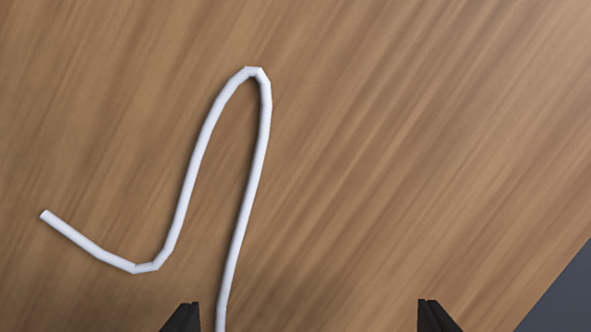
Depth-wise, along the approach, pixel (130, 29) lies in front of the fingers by 36 millimetres.
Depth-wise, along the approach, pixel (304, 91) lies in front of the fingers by 34 millimetres.
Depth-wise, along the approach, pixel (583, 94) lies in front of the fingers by 30 millimetres.
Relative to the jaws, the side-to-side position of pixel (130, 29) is 62 millimetres to the left.
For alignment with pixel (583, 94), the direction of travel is right.
